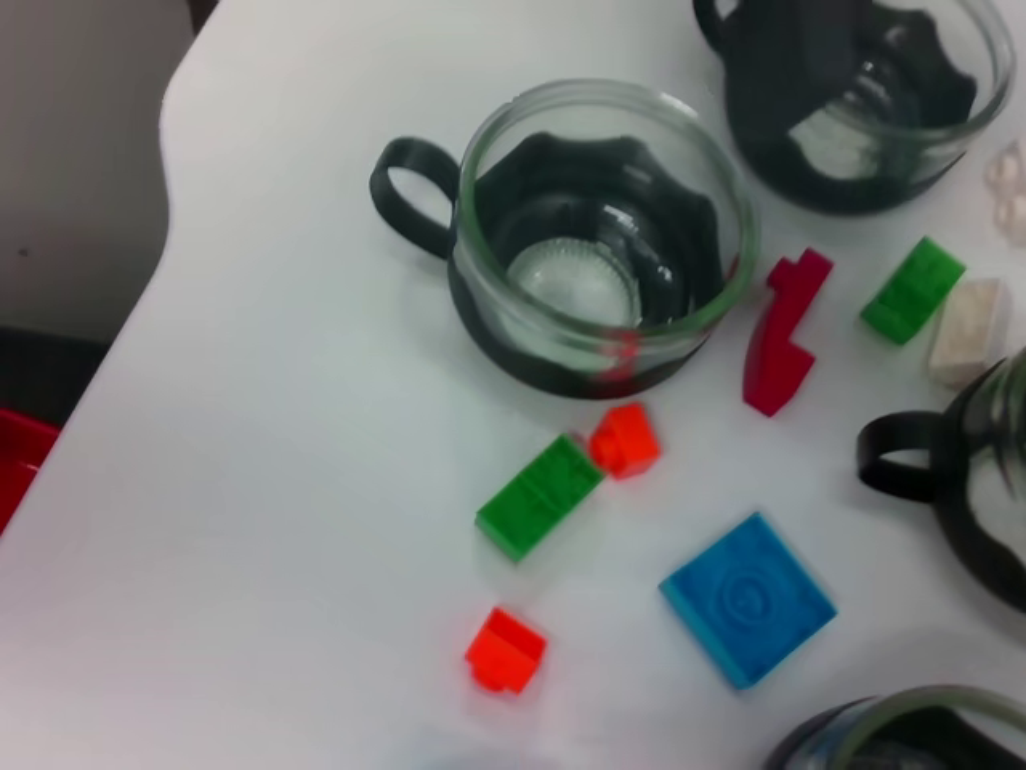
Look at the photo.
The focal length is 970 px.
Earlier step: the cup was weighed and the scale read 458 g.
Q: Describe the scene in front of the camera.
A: Several clear glass cups with black holders and handles sit on a white surface, some of them cut off by the edge of the view. Small plastic toy blocks in various colours are scattered among them. Part of a red object shows at the left, beyond the edge of the surface.
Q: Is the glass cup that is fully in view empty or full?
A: Empty
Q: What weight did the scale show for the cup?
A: 458 g
Q: gripper aperture needed for the teacup located at <601, 259>?
A: 8.0 centimeters
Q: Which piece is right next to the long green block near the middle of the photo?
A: A small orange-red block
